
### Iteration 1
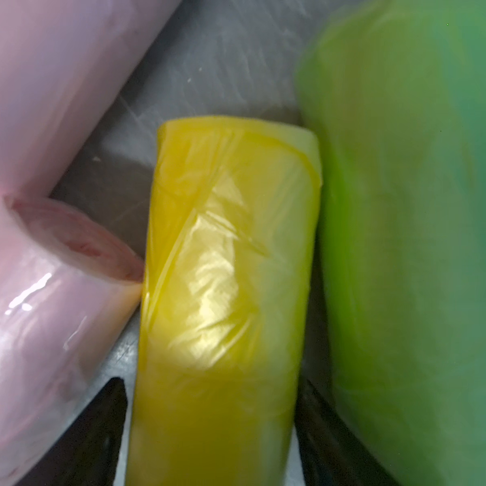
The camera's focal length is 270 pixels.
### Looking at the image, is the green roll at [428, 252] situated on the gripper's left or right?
right

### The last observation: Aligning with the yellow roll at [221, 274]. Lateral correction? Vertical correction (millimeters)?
right: 3, then up: 51


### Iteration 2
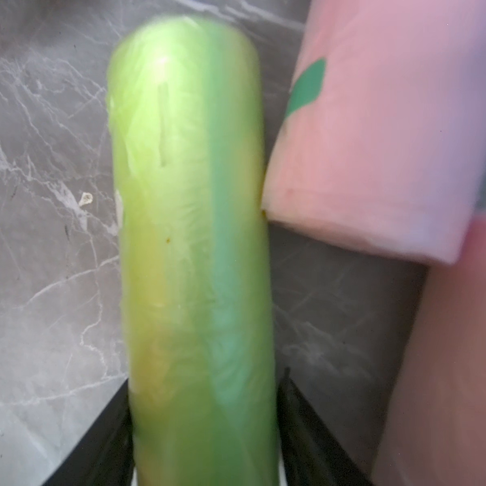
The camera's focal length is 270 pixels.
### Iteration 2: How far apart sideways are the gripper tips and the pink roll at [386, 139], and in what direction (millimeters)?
right: 36

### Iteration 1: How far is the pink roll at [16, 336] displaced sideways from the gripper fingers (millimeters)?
left: 46

